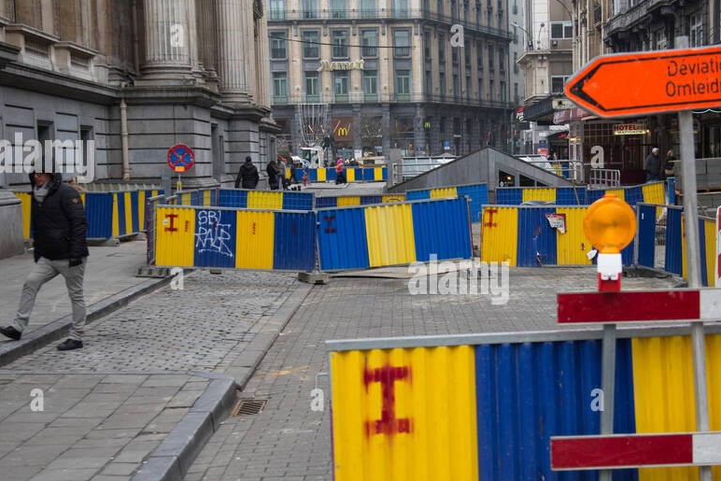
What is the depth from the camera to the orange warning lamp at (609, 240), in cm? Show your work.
Edge pixels: (622, 199), (598, 289)
Physical size across the view ≈ 36.5 cm
Size in pixels = √((622 - 598)² + (289 - 199)²) = 93 px
Focal length ≈ 1150 px
Distance from the camera = focal length × physical size / size in pixels = 1150 × 36.5 / 93 = 451.3 cm
